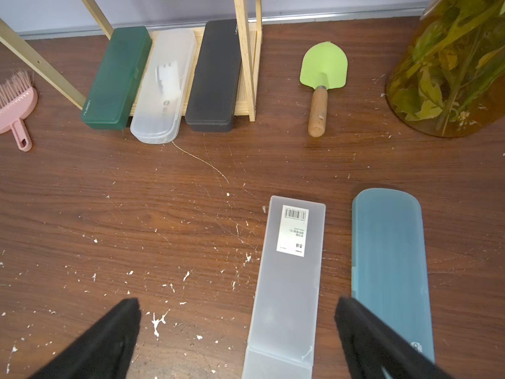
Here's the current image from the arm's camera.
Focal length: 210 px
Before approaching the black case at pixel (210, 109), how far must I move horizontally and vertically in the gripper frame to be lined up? In the gripper frame, pointing the fingers straight at the black case at pixel (210, 109) calls for a shift of 3.1 centimeters to the left and 4.6 centimeters up.
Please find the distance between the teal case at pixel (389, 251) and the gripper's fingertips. About 24.8 centimeters straight-line.
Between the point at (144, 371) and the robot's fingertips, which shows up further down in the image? The point at (144, 371) is further down in the image.
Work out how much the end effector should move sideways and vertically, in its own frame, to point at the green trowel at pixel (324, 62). You'd move 16.1 centimeters to the right and 10.9 centimeters up.
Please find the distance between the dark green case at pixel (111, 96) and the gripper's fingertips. About 40.4 centimeters straight-line.
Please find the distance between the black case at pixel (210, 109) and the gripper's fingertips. About 28.5 centimeters straight-line.
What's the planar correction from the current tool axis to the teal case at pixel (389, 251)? To line the gripper up with the teal case at pixel (389, 251) in its own frame, it should move 18.9 centimeters to the right and 8.7 centimeters down.
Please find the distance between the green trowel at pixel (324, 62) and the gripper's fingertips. About 41.1 centimeters straight-line.
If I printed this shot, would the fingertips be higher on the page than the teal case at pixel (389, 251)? No.
